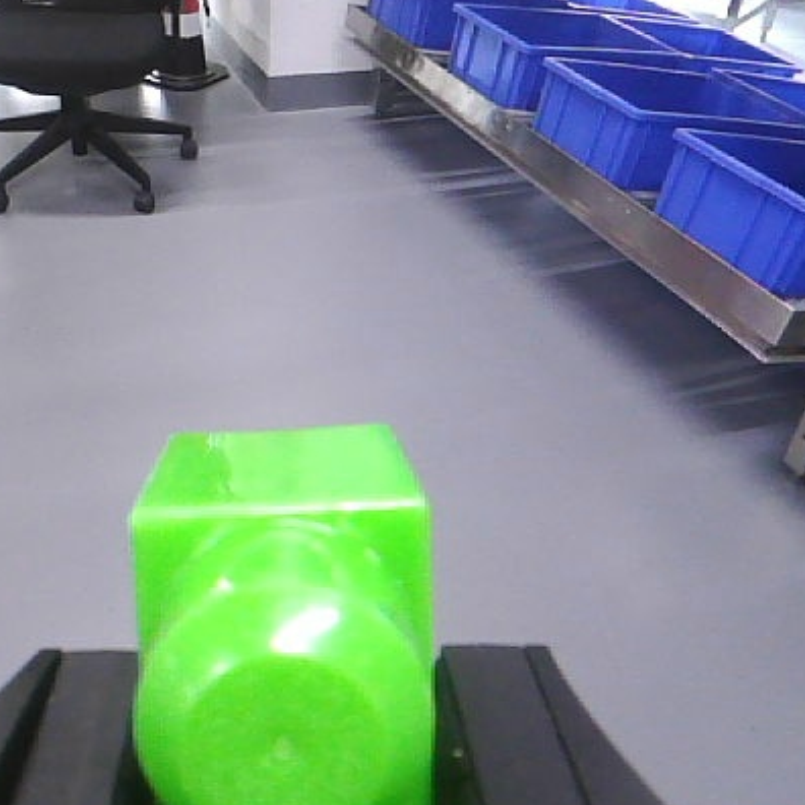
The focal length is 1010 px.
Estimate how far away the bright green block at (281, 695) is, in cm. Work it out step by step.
Real size ≈ 2.7 cm
Opposite edges: (134, 700), (433, 691)
Apparent size = √((433 − 134)² + (700 − 691)²) = 299 px
Depth = focal length × real size / apparent size = 1010 × 2.7 / 299 = 9.1 cm
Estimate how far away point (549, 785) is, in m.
0.089
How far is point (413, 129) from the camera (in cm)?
295.9
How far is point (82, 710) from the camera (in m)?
0.102
